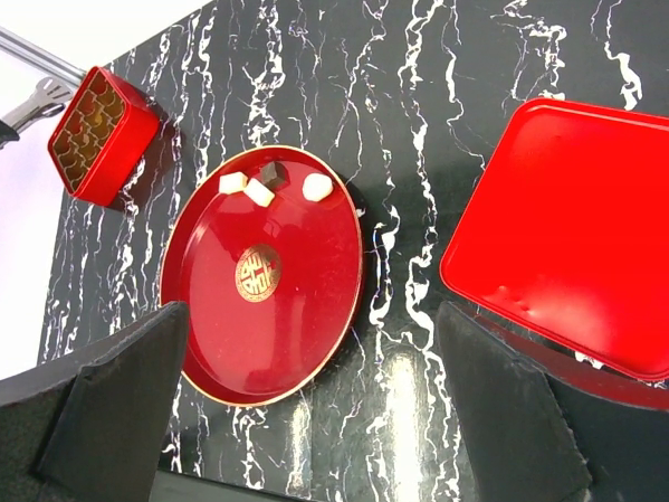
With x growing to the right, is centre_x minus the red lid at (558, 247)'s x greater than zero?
No
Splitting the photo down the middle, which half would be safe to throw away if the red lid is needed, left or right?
Left
